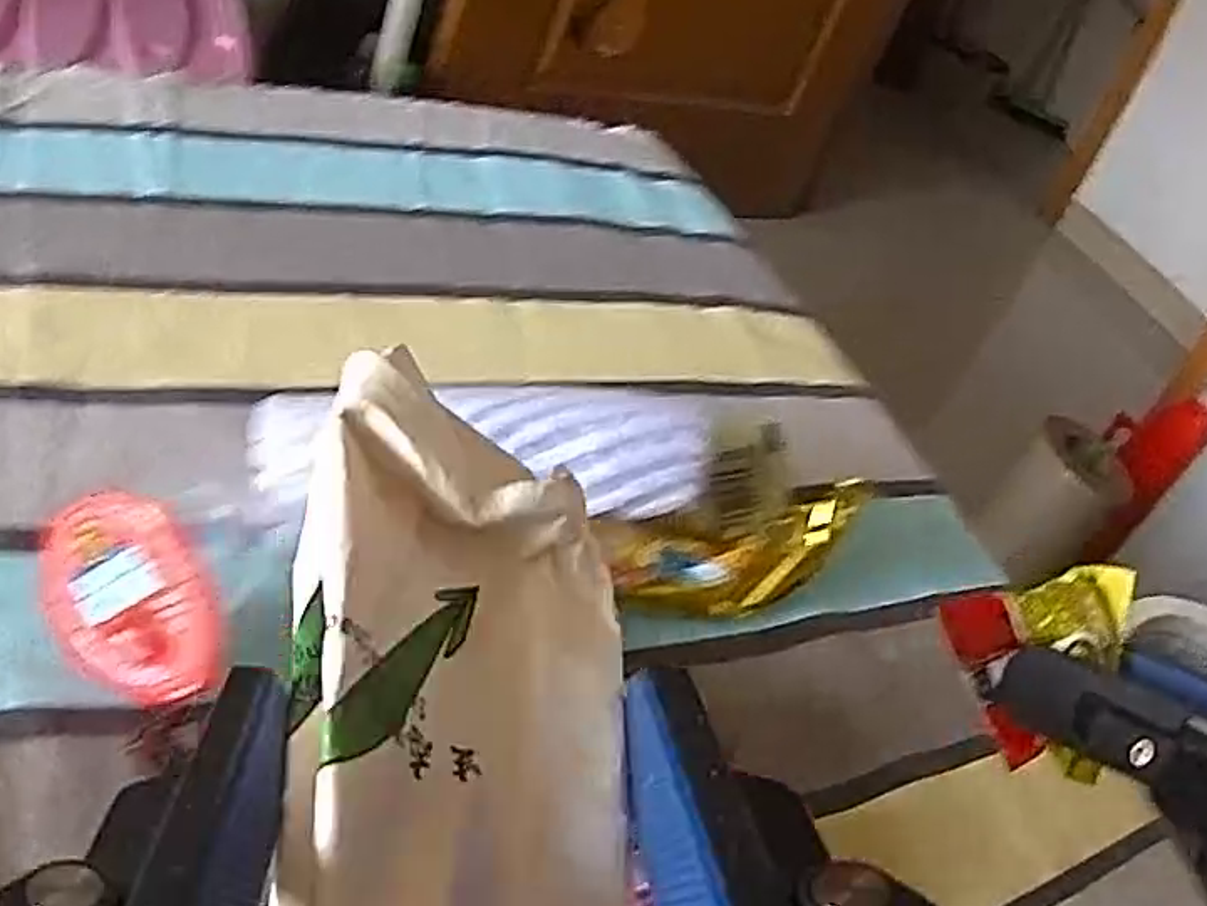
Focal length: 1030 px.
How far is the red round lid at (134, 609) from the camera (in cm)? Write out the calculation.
Real size ~ 4.9 cm
Edges: (79, 498), (182, 704)
Apparent size = sqrt((182 - 79)**2 + (704 - 498)**2) = 230 px
Depth = focal length * real size / apparent size = 1030 * 4.9 / 230 = 21.9 cm
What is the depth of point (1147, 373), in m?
1.870
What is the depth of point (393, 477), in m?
0.122
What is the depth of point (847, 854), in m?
0.231
